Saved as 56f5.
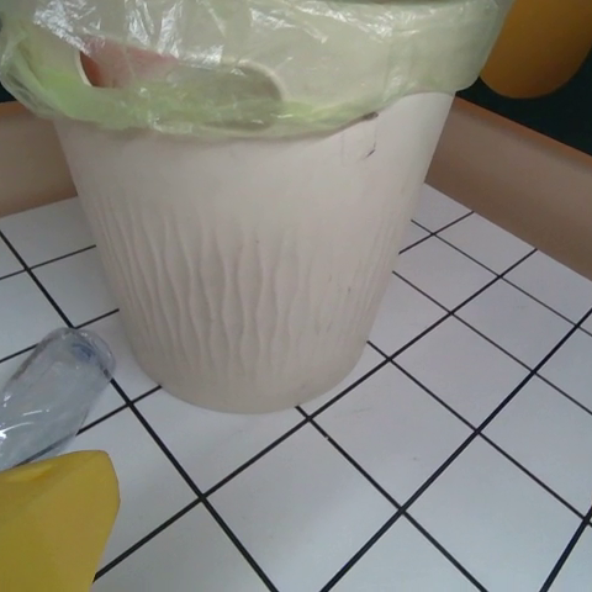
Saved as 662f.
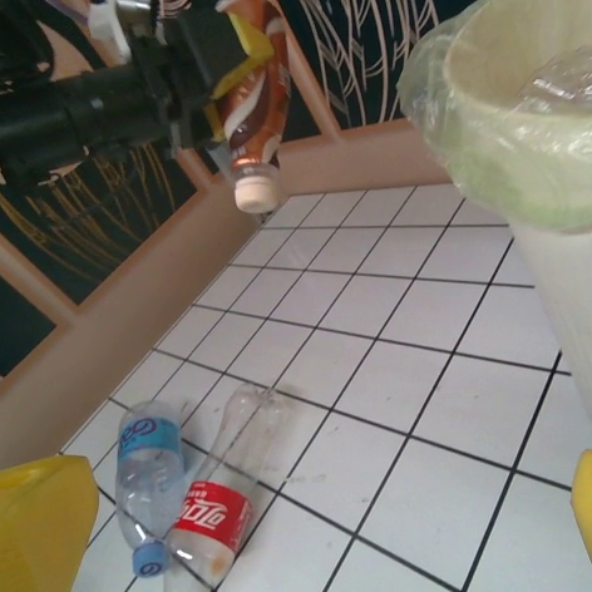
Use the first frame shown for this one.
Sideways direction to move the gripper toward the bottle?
Left.
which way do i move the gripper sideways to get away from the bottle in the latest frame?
Right.
